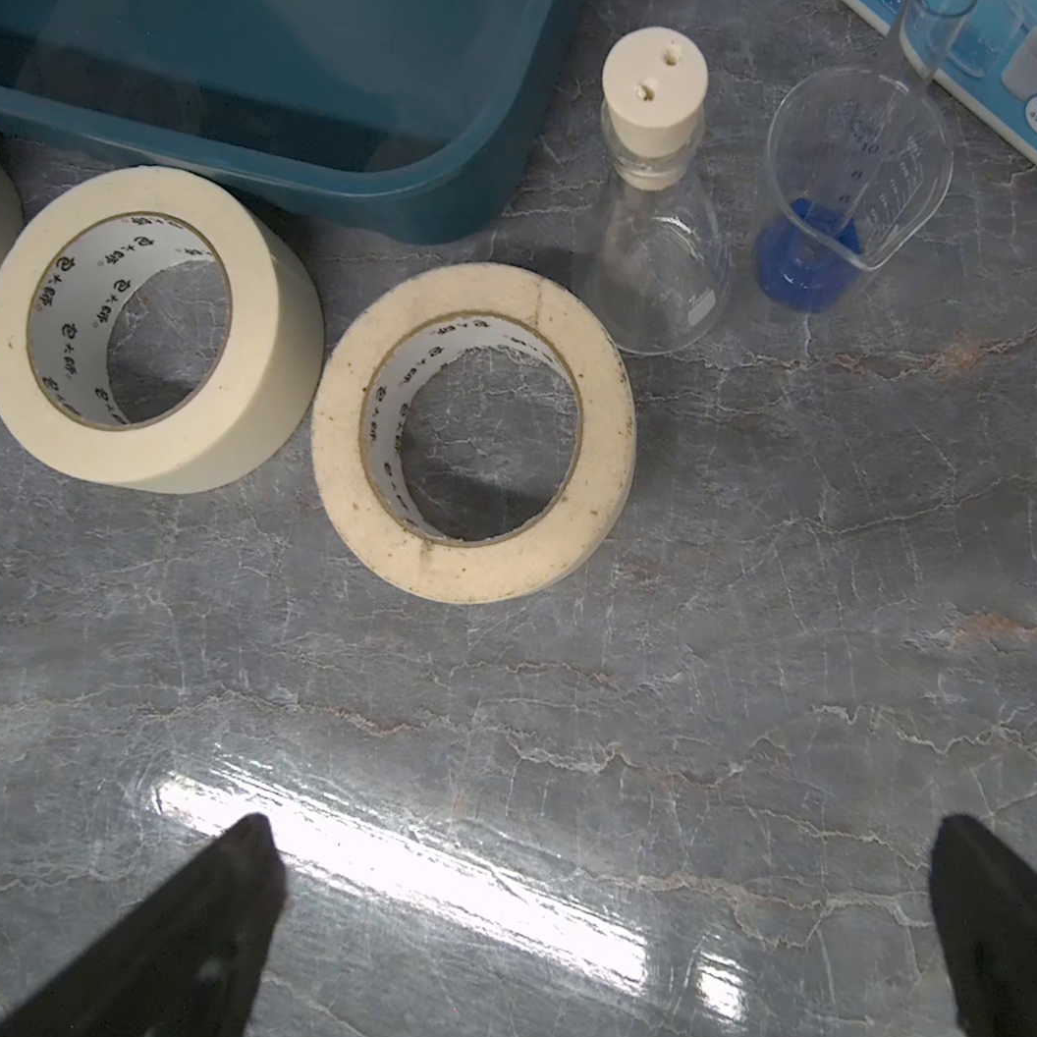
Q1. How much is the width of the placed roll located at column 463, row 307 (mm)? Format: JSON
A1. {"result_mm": 117}

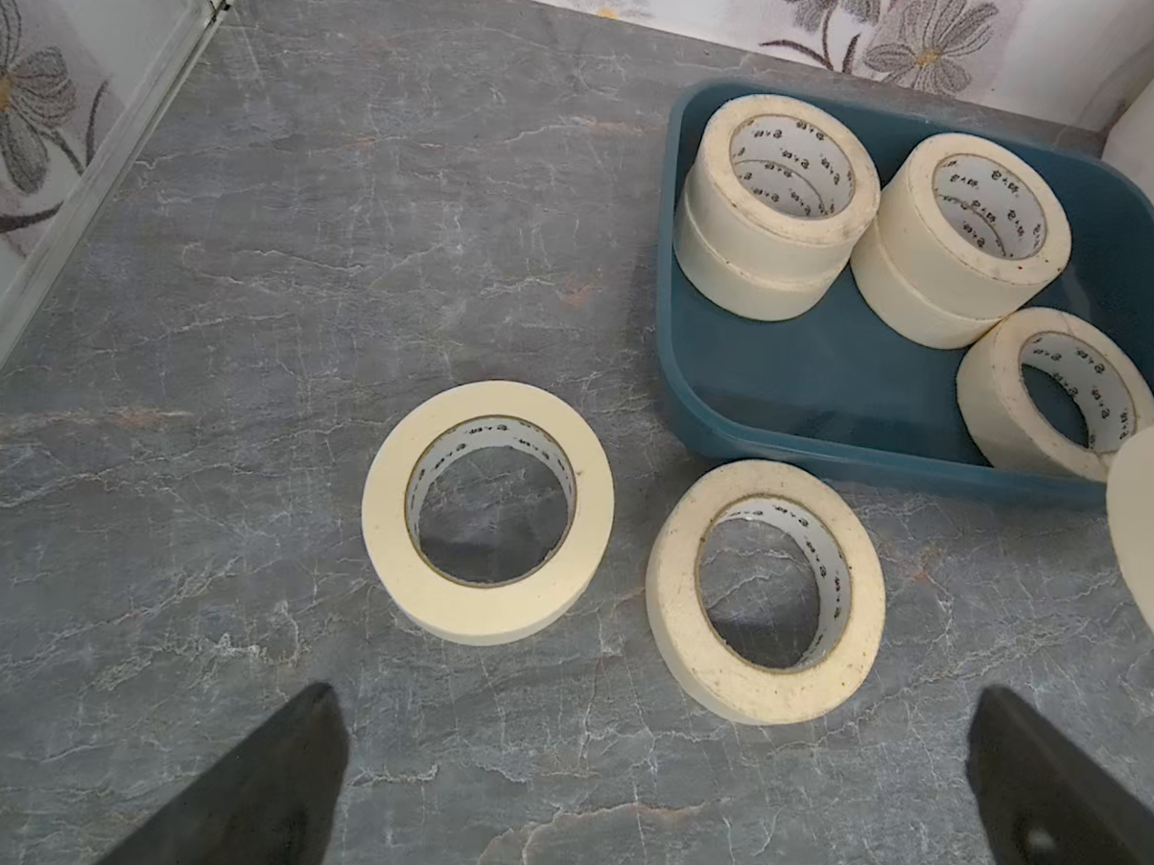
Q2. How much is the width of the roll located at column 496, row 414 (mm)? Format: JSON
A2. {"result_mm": 115}

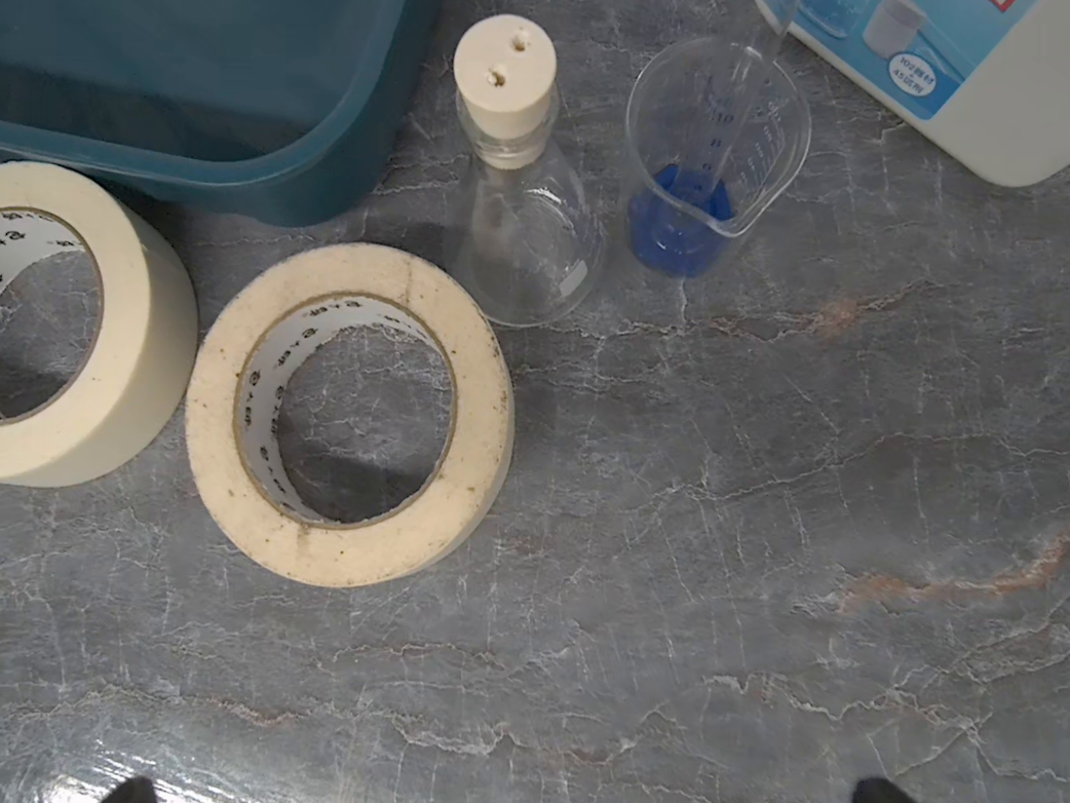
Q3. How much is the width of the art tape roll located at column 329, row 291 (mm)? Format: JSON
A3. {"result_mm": 118}

